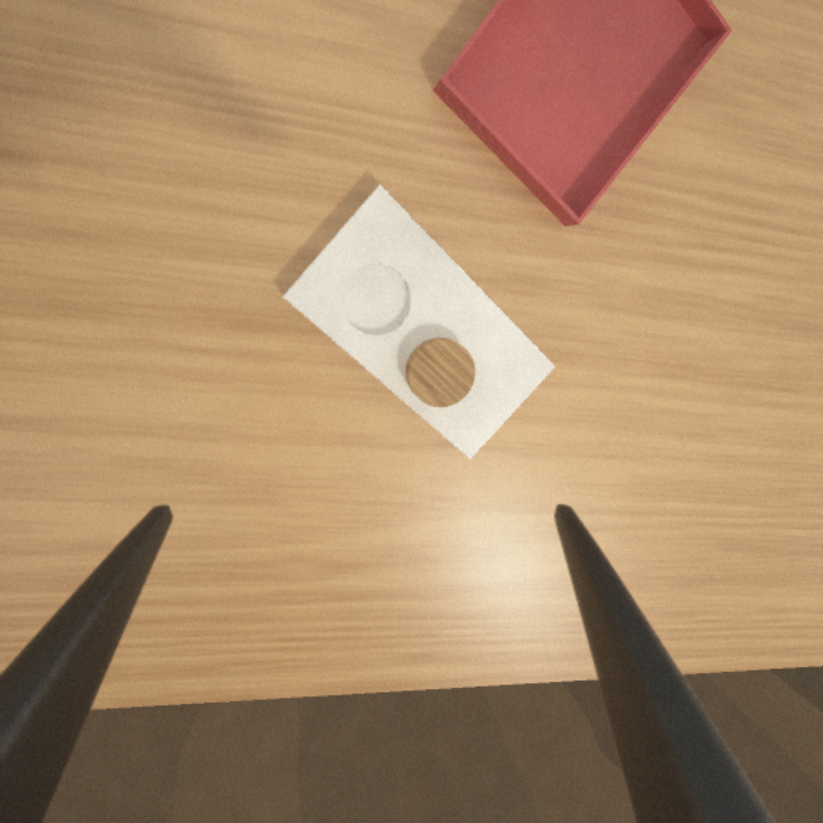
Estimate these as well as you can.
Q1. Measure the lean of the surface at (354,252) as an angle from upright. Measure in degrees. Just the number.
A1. 90

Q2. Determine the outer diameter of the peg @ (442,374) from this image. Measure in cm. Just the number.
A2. 3.0

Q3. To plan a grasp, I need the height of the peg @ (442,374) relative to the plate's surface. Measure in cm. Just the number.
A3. 0.8

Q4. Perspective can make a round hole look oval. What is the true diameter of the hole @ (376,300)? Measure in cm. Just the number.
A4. 3.0

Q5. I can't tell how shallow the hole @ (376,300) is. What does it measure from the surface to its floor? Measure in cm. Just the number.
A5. 0.4

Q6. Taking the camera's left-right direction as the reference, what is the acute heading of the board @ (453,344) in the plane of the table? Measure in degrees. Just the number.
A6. 43

